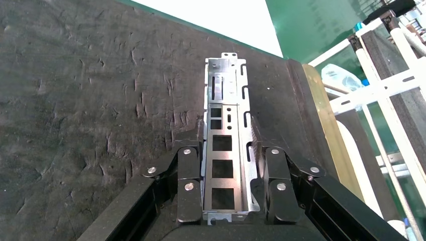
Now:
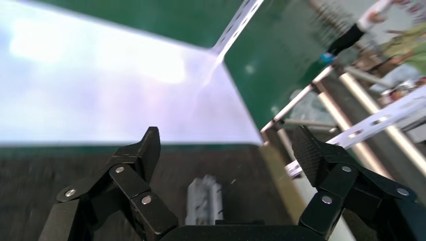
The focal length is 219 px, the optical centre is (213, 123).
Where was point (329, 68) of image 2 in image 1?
[378, 21]
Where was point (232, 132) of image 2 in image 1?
hidden
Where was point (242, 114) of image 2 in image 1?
[273, 46]
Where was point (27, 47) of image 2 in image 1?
out of view
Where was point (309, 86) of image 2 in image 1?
[346, 40]
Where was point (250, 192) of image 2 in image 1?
[285, 105]
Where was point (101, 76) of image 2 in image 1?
out of view
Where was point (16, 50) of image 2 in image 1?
out of view
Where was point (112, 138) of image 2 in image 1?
hidden
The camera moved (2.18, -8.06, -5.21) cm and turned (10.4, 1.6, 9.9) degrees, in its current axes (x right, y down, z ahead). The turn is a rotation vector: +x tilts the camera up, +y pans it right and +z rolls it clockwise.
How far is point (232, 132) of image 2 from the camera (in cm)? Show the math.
Same point in image 1: hidden, so can't triangulate
Estimated depth ≈ 52.9 cm
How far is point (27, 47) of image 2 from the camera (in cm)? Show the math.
Same point in image 1: out of view, so can't triangulate
Estimated depth ≈ 37.7 cm
